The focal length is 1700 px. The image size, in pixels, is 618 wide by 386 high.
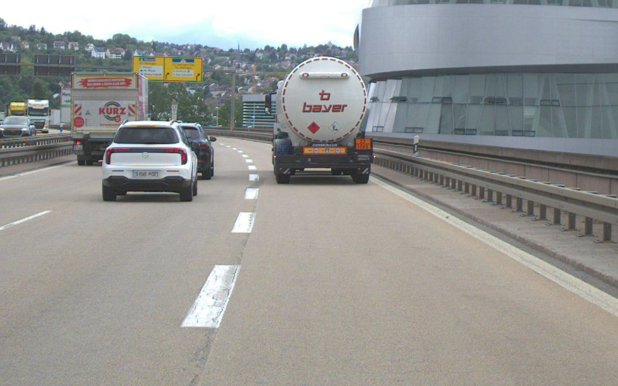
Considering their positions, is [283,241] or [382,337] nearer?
[382,337]

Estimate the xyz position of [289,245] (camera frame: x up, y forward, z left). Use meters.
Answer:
(-0.67, 22.00, 0.25)

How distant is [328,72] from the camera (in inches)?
1735

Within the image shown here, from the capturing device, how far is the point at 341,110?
44.1 m

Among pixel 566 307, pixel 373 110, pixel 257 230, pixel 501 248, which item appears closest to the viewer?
pixel 566 307

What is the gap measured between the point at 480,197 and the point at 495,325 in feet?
69.1

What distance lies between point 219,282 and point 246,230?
26.2 ft

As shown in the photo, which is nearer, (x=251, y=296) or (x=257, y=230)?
(x=251, y=296)

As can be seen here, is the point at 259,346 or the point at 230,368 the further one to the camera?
the point at 259,346

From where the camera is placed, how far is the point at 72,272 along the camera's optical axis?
17.7 m

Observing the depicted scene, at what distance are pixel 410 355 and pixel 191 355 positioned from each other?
4.89ft

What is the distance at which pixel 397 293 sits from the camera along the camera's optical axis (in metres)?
15.8

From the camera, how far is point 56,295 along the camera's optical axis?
50.5 feet

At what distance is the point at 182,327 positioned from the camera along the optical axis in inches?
517

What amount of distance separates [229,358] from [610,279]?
707cm

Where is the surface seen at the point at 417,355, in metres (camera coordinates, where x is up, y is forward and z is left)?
(-1.09, 11.60, -0.73)

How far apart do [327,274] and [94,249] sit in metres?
4.13

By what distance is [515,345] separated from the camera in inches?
479

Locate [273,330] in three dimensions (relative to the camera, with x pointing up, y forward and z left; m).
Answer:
(-1.04, 12.99, 0.27)

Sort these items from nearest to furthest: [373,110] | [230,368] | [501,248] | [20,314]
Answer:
[230,368], [20,314], [501,248], [373,110]

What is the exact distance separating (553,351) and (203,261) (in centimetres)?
798

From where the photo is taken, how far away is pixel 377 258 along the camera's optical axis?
1984 cm

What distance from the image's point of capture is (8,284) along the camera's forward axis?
53.8 ft
